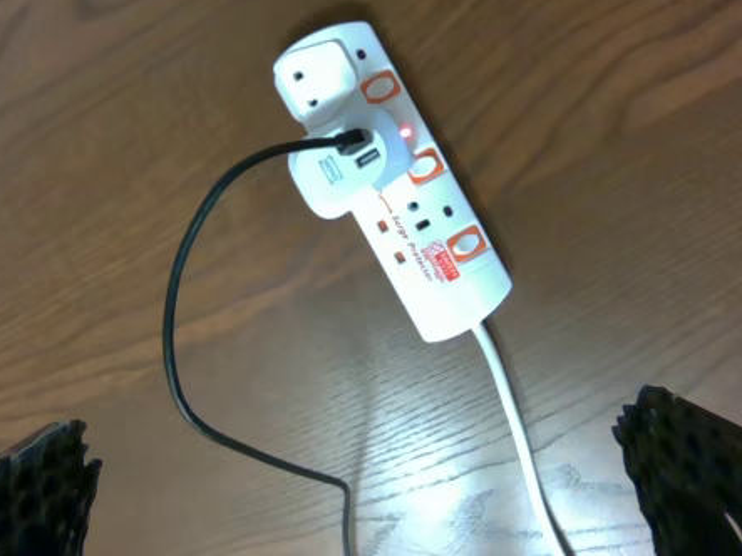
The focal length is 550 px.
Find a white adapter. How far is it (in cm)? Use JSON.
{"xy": [337, 81], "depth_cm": 32.8}
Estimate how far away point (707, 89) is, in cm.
31.3
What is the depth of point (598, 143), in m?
0.33
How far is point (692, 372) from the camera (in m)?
0.34
